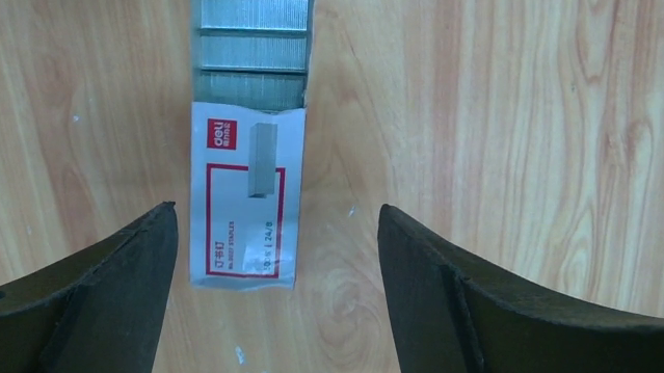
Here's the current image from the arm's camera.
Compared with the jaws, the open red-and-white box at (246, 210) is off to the left.
